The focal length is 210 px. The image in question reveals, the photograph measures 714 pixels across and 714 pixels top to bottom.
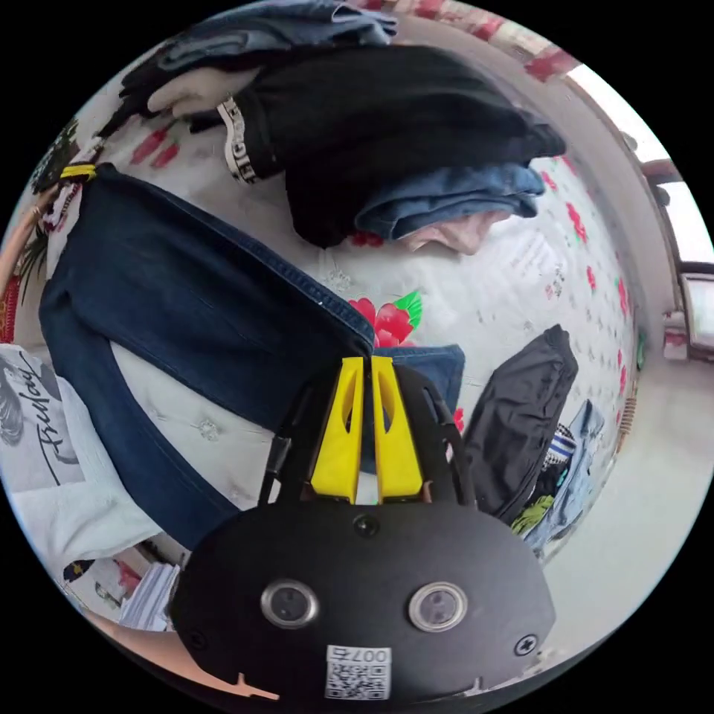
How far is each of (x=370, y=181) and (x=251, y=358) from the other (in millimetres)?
222

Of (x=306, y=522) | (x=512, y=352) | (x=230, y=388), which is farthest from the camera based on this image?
(x=512, y=352)

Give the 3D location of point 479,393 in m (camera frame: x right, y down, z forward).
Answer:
(0.186, 0.045, 0.290)

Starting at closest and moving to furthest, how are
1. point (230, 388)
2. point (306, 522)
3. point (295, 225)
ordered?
point (306, 522) → point (295, 225) → point (230, 388)

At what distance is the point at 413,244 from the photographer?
0.722ft

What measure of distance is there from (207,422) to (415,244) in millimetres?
349

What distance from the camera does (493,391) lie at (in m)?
0.285

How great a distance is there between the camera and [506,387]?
0.942ft

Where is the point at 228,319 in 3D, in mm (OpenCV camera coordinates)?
(-151, -52, 212)

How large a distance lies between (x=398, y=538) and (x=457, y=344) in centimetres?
27.5

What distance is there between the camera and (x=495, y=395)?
0.285 m

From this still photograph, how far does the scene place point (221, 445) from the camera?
0.237 meters

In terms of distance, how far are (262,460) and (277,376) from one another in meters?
0.122

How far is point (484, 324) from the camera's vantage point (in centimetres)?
27.8

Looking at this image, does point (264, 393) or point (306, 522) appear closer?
point (306, 522)

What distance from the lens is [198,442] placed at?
9.09 inches

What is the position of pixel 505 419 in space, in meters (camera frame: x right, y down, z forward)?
(0.240, 0.090, 0.286)

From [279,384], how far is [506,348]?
34.3 cm

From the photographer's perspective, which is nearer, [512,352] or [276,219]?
[276,219]

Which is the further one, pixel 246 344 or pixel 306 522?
pixel 246 344

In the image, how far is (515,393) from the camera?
0.290m

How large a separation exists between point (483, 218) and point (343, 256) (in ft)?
0.651

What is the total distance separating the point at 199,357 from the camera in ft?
0.702
